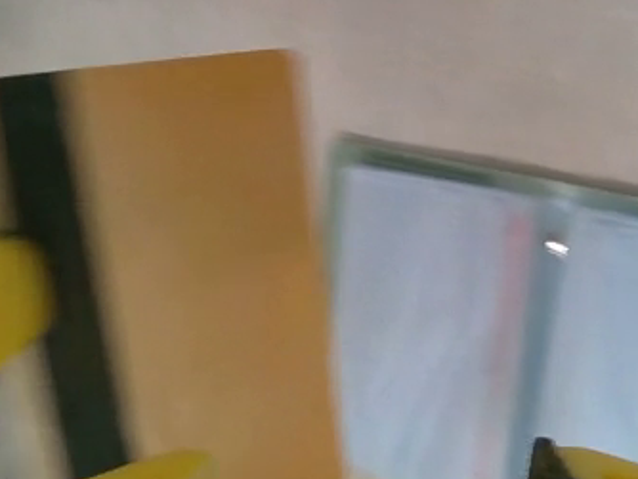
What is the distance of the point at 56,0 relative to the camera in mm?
334

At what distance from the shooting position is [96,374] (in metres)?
0.127

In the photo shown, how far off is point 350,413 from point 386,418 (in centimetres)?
1.4

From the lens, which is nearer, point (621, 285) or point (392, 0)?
point (621, 285)

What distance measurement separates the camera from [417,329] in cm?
21.8

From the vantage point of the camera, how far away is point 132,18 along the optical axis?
0.299 meters

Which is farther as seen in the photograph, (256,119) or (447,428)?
(447,428)

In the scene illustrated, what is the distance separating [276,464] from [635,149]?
0.112 metres

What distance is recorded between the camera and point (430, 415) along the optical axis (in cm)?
21.9

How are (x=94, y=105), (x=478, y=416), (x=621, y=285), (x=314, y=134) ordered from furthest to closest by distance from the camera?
(x=314, y=134)
(x=478, y=416)
(x=621, y=285)
(x=94, y=105)

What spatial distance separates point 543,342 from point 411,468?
6.3 centimetres

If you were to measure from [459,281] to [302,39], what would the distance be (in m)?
0.095

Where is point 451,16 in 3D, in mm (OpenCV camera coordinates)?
(37, -62, 204)

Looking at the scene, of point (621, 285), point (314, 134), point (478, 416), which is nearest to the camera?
point (621, 285)

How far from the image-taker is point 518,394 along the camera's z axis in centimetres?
19.9

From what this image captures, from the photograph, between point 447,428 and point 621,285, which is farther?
point 447,428

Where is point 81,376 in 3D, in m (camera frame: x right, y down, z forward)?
(-0.039, 0.023, 0.127)

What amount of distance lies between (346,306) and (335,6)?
9.3 cm

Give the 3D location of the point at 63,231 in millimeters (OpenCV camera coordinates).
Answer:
(-40, -1, 121)

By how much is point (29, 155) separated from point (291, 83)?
4.2cm

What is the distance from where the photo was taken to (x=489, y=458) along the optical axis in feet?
0.683

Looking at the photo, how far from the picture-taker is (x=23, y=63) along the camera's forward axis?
360mm

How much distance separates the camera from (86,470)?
0.430 feet
